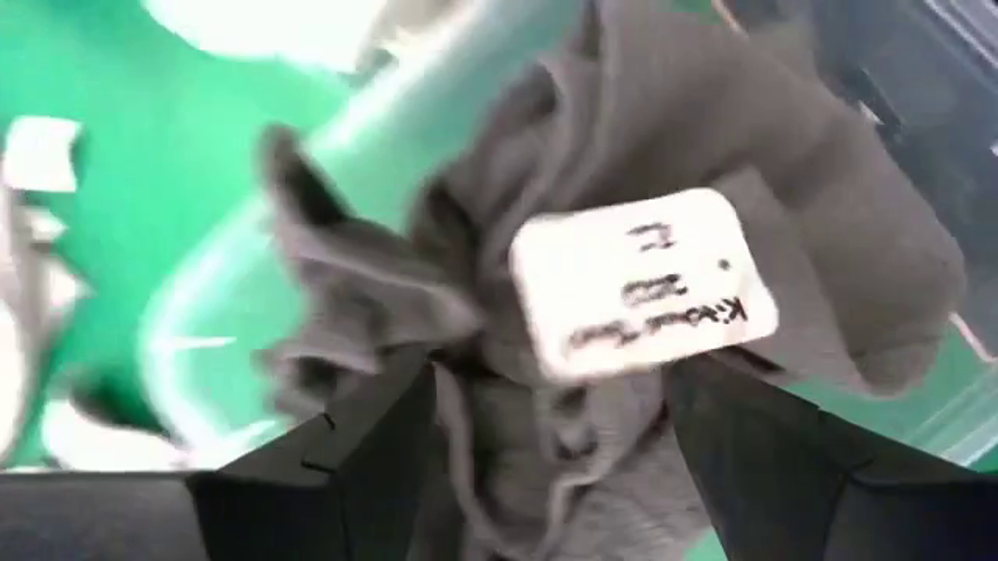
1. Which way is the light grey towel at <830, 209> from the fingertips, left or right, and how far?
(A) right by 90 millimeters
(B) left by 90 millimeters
A
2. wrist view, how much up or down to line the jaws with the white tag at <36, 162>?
up by 19 millimeters
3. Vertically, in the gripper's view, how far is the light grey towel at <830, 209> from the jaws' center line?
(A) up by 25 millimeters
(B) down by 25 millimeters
A
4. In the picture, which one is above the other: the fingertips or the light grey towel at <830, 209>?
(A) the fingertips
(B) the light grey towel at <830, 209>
B
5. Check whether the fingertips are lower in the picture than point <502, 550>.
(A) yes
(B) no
B
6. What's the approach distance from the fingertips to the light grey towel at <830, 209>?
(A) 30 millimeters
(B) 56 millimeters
B
